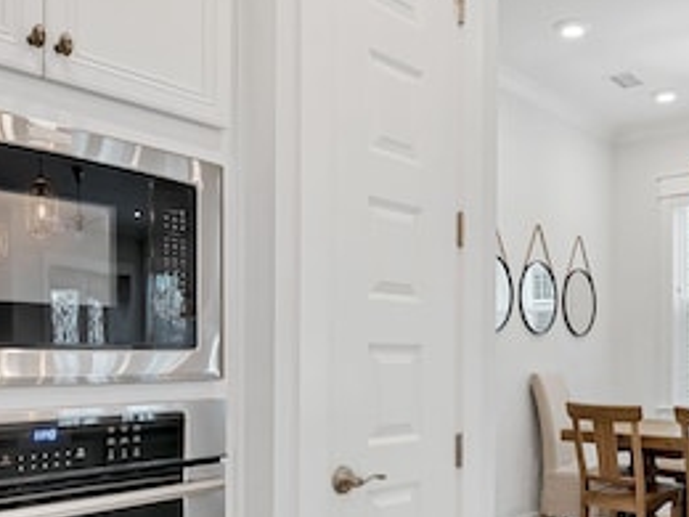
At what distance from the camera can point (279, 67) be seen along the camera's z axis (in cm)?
181

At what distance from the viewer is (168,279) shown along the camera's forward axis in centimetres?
169

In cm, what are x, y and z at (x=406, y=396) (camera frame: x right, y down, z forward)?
(16, 35, 205)

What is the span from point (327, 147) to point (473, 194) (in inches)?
23.5

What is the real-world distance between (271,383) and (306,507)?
0.28 m

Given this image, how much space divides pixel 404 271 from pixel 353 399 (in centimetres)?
36

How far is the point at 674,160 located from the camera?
5.86 metres

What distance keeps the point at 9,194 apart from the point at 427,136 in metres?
1.08

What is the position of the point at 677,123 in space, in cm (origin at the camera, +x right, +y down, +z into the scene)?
(237, -94, 584)

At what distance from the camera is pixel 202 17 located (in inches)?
71.1

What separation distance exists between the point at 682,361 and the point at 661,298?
48cm

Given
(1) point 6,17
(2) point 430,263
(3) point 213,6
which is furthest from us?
(2) point 430,263

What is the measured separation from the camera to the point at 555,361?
5441 mm

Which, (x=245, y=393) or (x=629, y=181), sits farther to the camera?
(x=629, y=181)

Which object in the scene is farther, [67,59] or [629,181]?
[629,181]

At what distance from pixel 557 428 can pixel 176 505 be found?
3898mm

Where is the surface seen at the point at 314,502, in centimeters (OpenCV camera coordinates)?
(-6, 54, 175)

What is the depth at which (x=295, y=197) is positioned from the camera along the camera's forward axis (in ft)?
5.90

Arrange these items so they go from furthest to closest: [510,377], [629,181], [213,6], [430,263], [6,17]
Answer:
[629,181] → [510,377] → [430,263] → [213,6] → [6,17]

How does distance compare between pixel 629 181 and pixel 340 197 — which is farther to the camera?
pixel 629 181

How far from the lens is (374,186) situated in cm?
202

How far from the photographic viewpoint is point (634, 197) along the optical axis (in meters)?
6.03

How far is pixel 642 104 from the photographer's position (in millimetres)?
5593
